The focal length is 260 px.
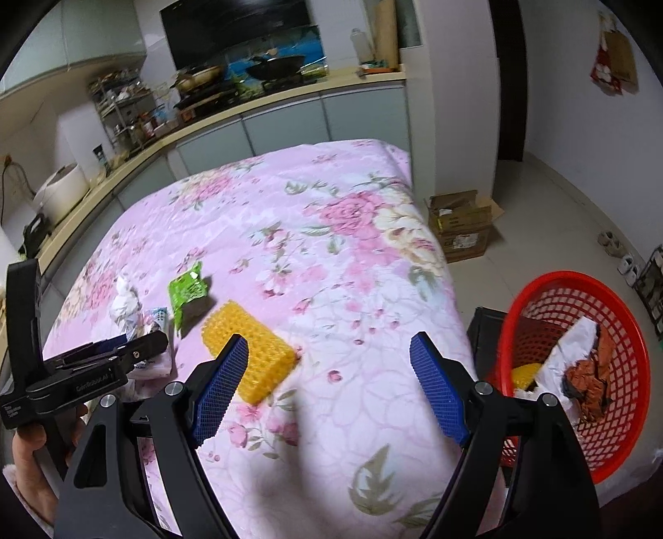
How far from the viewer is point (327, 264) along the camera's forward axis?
0.716ft

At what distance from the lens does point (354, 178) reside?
0.328 meters

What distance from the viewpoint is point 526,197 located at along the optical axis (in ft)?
4.203

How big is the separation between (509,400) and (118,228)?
663 mm

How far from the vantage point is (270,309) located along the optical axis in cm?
20.2

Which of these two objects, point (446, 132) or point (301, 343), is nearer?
point (301, 343)

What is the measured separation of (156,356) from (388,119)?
119.9 centimetres

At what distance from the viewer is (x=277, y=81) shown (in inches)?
40.90

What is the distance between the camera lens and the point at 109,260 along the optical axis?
1.126ft

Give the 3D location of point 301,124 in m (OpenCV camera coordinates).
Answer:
(-0.120, -0.654, 0.989)

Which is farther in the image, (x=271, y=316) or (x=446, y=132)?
(x=446, y=132)

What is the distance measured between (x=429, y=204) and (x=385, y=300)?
0.986 m

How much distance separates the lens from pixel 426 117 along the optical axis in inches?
32.35

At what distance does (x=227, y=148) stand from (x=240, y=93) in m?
0.605

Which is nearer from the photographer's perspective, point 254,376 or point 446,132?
point 254,376

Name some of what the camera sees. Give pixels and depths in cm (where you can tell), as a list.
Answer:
- cardboard box (460, 224): 92.5 cm
- kitchen counter (207, 120): 91.4 cm
- red basket (580, 299)
- yellow foam net (254, 358)

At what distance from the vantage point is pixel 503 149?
1.623 metres

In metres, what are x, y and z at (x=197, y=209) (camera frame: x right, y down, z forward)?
(-0.216, -0.105, 0.371)
